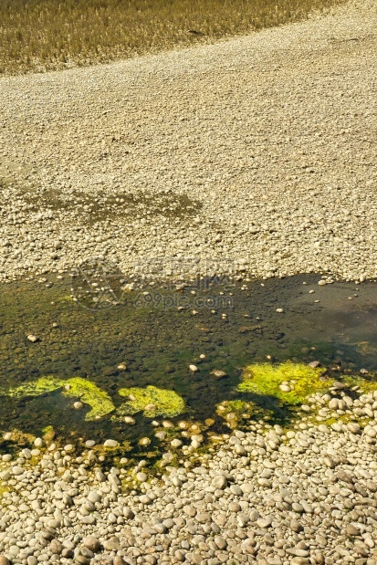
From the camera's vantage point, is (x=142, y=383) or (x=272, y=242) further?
(x=272, y=242)

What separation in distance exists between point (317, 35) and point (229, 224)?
14533 mm

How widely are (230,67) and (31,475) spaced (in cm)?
1792

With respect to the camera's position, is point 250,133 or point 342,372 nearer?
point 342,372

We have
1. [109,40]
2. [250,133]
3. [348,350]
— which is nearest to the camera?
[348,350]

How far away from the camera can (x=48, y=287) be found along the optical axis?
458 inches

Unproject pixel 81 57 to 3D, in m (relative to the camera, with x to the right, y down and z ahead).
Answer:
(-4.19, -8.83, 24.90)

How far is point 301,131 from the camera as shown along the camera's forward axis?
18.2 m

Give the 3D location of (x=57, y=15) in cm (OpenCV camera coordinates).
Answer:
(-653, -1323, 3148)

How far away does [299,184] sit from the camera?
616 inches

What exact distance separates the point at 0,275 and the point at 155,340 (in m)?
3.59

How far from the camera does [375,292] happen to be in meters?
11.9

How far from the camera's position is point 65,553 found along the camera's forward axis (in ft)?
21.6

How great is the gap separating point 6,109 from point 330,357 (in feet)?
45.1

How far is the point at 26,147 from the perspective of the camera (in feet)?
56.9

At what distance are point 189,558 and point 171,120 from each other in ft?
47.1

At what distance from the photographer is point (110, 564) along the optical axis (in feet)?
21.4

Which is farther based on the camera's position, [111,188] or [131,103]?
[131,103]

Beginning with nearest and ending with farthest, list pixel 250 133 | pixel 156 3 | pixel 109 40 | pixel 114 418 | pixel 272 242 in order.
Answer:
pixel 114 418
pixel 272 242
pixel 250 133
pixel 109 40
pixel 156 3

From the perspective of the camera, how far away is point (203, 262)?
41.3 feet

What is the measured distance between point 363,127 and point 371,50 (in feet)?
23.5

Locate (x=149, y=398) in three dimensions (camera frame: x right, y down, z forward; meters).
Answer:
(-0.56, 1.64, 9.03)

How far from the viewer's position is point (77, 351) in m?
9.99
